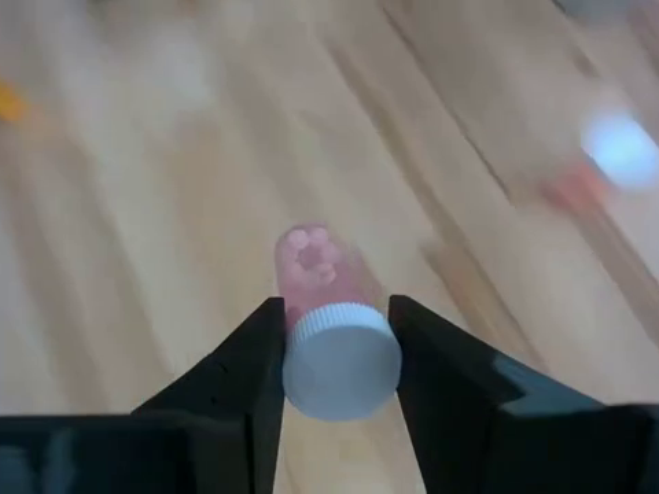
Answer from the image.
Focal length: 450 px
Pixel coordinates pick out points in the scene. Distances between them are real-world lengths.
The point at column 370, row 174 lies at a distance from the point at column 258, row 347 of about 0.207 m.
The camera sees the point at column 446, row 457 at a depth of 0.076 m.
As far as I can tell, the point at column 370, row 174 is 0.271 m from the camera.
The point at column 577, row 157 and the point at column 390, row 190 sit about 0.105 m from each other.
